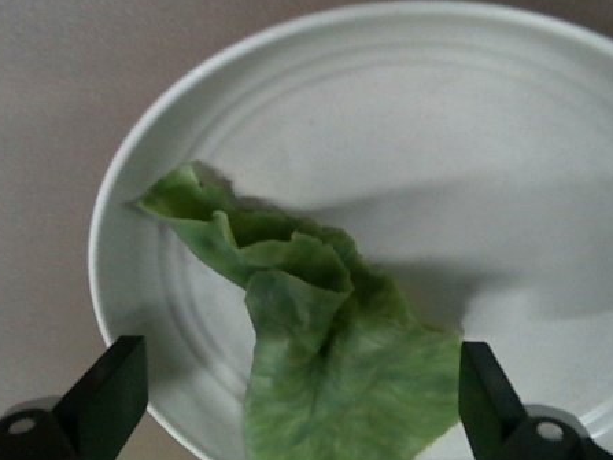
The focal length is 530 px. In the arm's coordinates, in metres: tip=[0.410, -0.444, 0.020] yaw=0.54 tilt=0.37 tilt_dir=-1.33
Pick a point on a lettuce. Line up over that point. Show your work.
Lettuce: pixel (333, 381)
Going straight down, the gripper lands at: (306, 354)
Offset right in the picture ~ 0.008 m
Offset up in the picture ~ -0.015 m
Picture right, in the arm's axes = (cos(yaw), sin(yaw)) = (cos(0.54), sin(0.54)) = (0.858, 0.514)
Picture up, in the arm's axes = (-sin(yaw), cos(yaw)) = (-0.514, 0.858)
Move = offset right * picture right + offset up * picture up = 0.008 * (0.858, 0.514) + (-0.015) * (-0.514, 0.858) = (0.015, -0.009) m
Goal = tip + move = (0.410, -0.444) + (0.015, -0.009) = (0.425, -0.453) m
Length of the move = sqrt(0.015**2 + (-0.009)**2) = 0.017 m
Lined up before the move (within 0.02 m)? 0.017 < 0.02, so yes
